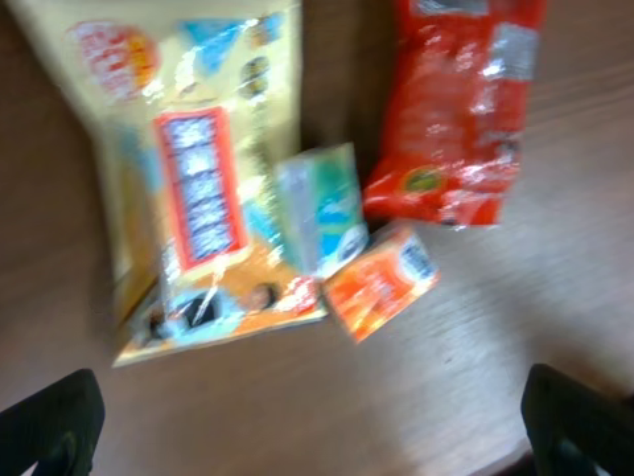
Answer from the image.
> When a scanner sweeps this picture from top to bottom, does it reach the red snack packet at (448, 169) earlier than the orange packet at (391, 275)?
yes
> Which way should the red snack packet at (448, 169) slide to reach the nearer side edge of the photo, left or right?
right
